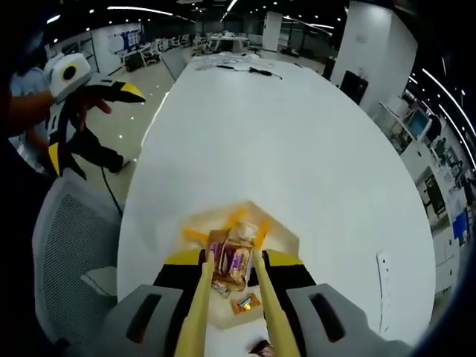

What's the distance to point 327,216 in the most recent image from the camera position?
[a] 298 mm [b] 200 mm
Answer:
[a]
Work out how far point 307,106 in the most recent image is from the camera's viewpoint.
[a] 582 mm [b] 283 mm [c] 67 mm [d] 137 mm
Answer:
[a]
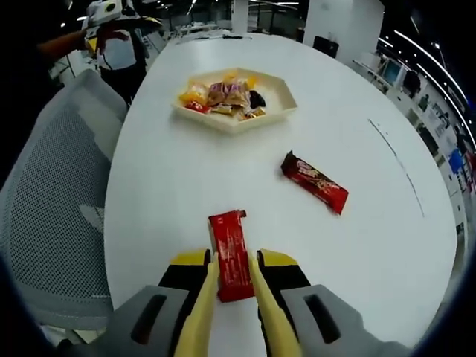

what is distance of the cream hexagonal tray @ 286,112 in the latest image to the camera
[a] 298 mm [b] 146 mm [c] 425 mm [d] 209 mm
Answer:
[d]
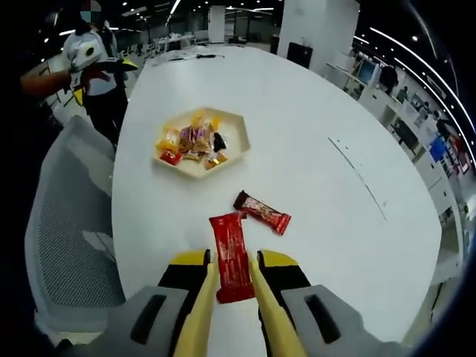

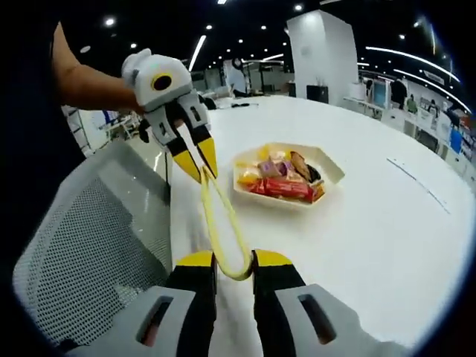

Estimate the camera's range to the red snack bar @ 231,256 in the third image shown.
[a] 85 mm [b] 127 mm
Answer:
[b]
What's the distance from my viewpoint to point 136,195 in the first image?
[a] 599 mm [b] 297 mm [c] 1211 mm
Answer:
[b]
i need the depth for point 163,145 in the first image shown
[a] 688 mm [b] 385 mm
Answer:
[b]
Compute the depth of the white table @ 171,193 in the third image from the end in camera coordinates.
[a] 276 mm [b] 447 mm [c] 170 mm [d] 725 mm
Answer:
[c]
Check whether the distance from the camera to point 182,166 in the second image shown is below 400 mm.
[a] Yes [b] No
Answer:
[a]
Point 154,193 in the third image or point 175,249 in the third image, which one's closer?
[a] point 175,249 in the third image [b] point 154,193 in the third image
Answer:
[a]
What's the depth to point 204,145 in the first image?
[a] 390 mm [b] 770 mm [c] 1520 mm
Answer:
[a]
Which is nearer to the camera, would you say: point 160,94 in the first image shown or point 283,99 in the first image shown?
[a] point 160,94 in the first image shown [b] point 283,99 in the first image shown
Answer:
[b]
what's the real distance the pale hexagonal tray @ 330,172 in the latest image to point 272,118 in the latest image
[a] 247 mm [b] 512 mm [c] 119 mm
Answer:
[b]
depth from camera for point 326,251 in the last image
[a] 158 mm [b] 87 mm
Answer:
[a]
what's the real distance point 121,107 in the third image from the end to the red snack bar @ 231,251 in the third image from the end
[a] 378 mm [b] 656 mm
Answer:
[a]
